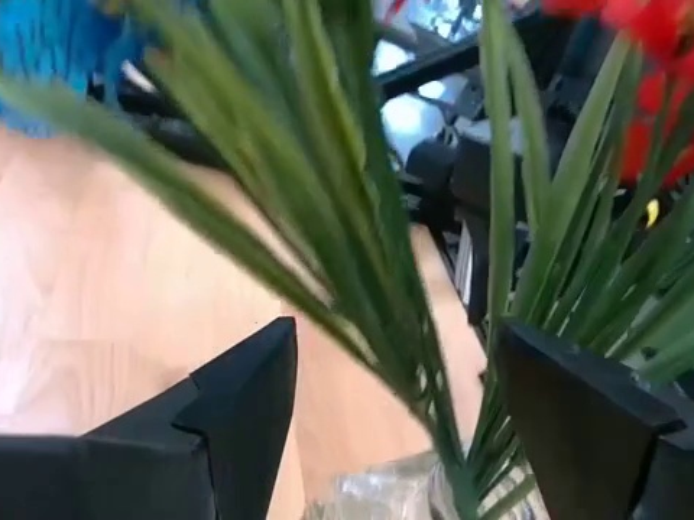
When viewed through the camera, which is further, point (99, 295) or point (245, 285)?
point (245, 285)

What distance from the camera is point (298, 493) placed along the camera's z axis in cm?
24.5

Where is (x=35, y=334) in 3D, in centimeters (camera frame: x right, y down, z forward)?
(-16.3, 3.9, 24.4)

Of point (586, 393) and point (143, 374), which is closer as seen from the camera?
point (586, 393)

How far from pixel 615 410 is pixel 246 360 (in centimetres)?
5.8

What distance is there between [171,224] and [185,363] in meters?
0.119

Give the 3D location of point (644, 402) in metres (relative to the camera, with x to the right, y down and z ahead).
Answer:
(0.042, 0.020, 0.065)

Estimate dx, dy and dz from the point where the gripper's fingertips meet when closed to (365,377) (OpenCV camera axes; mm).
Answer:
(1, 61, 212)

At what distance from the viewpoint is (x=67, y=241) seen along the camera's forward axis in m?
0.294

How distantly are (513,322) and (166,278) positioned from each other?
0.258 meters

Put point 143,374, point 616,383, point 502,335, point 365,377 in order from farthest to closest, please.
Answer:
1. point 365,377
2. point 143,374
3. point 502,335
4. point 616,383

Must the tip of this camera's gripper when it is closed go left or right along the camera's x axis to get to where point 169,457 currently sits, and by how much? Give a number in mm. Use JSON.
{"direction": "left", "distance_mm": 30}

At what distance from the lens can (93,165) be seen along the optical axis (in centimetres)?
35.1

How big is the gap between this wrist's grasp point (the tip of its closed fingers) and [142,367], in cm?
19.7

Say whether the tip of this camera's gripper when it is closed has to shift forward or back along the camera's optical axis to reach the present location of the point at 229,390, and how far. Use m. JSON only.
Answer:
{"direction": "back", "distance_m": 0.039}

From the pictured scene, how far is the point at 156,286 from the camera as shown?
0.984 ft

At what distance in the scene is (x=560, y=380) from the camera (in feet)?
0.256

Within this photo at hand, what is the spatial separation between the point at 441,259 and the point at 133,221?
0.290m

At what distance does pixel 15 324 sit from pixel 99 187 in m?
0.128

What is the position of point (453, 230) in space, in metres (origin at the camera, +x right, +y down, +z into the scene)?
(0.117, -0.033, 0.516)

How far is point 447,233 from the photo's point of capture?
51.6cm

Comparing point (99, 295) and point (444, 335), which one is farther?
point (444, 335)

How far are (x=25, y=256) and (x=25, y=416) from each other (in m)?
0.102

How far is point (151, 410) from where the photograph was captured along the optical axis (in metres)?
0.064

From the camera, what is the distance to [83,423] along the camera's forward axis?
0.736ft

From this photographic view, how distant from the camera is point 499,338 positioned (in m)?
0.104

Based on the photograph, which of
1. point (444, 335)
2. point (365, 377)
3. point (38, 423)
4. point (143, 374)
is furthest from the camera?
point (444, 335)
